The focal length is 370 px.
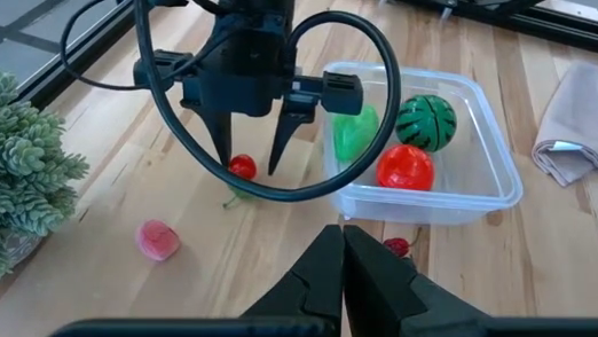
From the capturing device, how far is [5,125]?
226 millimetres

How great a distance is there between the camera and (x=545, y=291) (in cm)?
31.7

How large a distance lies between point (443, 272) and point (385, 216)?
0.07 metres

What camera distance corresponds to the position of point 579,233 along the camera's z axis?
0.36m

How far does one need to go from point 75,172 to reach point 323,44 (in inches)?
14.63

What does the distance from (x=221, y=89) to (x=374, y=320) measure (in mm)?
216

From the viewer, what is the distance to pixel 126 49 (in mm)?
464

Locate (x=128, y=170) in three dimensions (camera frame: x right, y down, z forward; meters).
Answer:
(-0.158, 0.002, 0.351)

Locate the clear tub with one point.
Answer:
(484, 182)

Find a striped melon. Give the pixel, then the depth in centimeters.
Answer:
[425,122], 34.3 centimeters

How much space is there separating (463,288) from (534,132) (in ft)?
0.85

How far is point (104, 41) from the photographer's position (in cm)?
45.2

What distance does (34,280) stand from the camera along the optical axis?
27.9 cm

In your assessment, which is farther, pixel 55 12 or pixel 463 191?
pixel 55 12

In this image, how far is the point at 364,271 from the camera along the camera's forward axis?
77 millimetres

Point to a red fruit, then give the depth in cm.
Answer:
[406, 169], 33.1 cm

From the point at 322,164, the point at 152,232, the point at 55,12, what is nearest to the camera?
the point at 152,232

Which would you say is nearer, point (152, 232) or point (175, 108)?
point (152, 232)

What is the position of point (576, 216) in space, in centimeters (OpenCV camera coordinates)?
(29.5, 5.1, 37.7)

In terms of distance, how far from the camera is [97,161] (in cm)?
35.4
